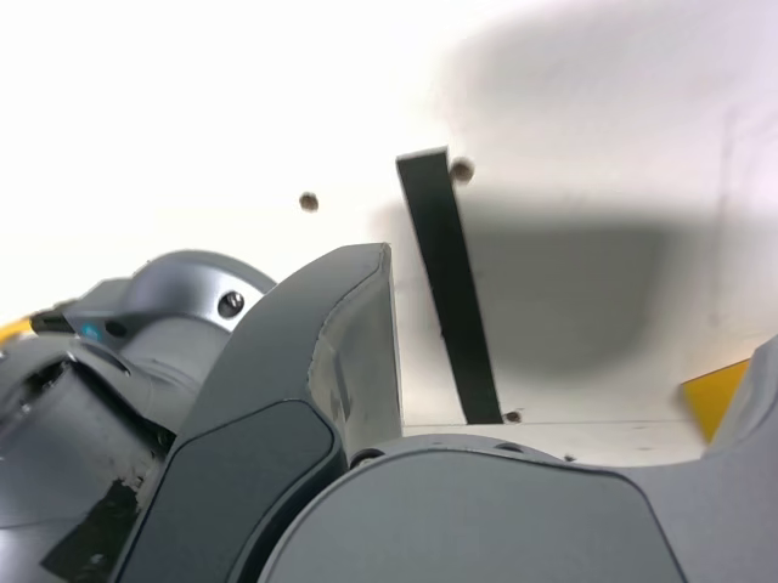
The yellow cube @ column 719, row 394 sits 21 cm from the camera.
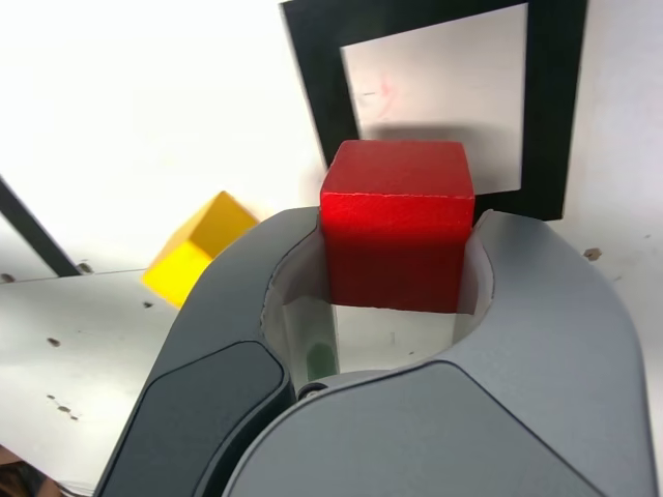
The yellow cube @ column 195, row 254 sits 16 cm from the camera.
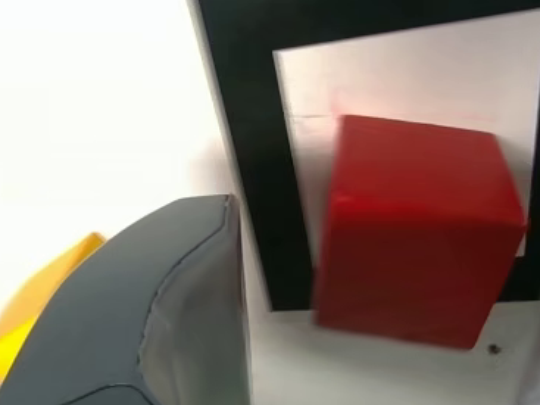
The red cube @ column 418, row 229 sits 12 cm from the camera.
